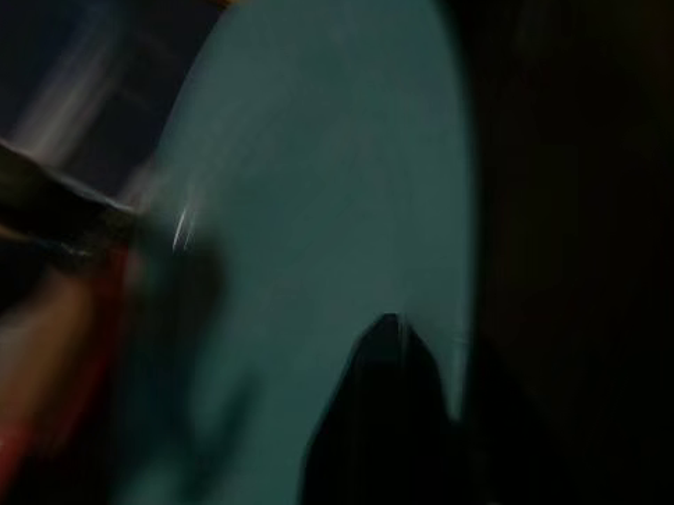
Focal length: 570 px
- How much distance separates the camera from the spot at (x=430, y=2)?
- I'd say 10.7 centimeters.
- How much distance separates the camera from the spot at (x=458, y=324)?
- I'd say 8.4 centimeters.
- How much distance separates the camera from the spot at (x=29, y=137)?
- I'd say 52.0 centimeters.
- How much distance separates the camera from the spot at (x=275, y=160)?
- I'd say 17.7 centimeters.
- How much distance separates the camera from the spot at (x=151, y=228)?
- I'd say 23.7 centimeters.
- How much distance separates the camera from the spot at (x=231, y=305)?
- I'd say 18.5 centimeters.
